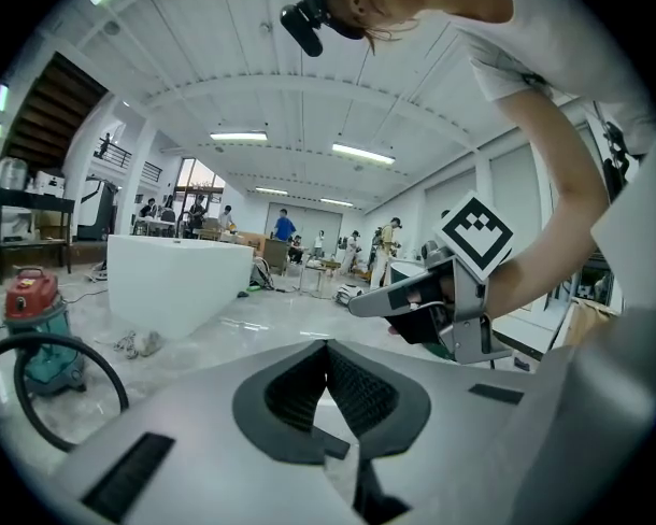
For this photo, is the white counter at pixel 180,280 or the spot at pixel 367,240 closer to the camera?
the white counter at pixel 180,280
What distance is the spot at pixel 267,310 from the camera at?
1.53 metres
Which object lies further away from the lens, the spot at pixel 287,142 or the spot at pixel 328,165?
the spot at pixel 328,165
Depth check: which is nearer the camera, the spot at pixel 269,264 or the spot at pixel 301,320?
the spot at pixel 301,320
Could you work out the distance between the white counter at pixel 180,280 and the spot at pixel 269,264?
2.69 metres
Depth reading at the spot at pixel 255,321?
1.26 metres
